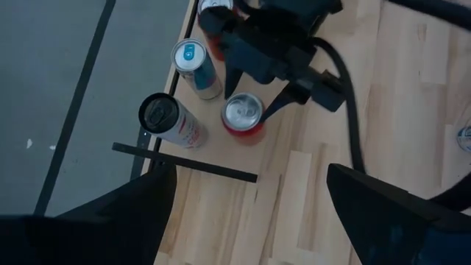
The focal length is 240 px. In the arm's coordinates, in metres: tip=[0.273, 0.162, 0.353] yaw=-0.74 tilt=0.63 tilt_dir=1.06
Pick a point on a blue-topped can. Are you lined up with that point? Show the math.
Blue-topped can: at (190, 57)
Going straight down, the gripper lands at: (274, 193)
Gap right in the image: about -0.107 m
Gap up in the image: about 0.184 m
Image right, in the arm's axes = (cos(yaw), sin(yaw)) = (cos(-0.74), sin(-0.74)) = (0.738, -0.674)
Image up, in the arm's axes = (-sin(yaw), cos(yaw)) = (0.674, 0.738)
Move = gap right * image right + gap up * image up = -0.107 * (0.738, -0.674) + 0.184 * (0.674, 0.738) = (0.045, 0.208) m
Target = tip + move = (0.273, 0.162) + (0.045, 0.208) = (0.318, 0.370) m
Distance to move = sqrt(0.045^2 + 0.208^2) = 0.213 m
Lined up (within 0.02 m)? 0.213 >= 0.02, so no
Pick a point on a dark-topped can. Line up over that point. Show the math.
Dark-topped can: at (163, 117)
Going straight down, the gripper lands at: (274, 193)
Gap right in the image: about -0.132 m
Gap up in the image: about 0.090 m
Image right, in the arm's axes = (cos(yaw), sin(yaw)) = (cos(-0.74), sin(-0.74)) = (0.738, -0.674)
Image up, in the arm's axes = (-sin(yaw), cos(yaw)) = (0.674, 0.738)
Move = gap right * image right + gap up * image up = -0.132 * (0.738, -0.674) + 0.090 * (0.674, 0.738) = (-0.037, 0.155) m
Target = tip + move = (0.273, 0.162) + (-0.037, 0.155) = (0.236, 0.317) m
Distance to move = sqrt((-0.037)^2 + 0.155^2) = 0.159 m
Already lined up (within 0.02 m)? 0.159 >= 0.02, so no
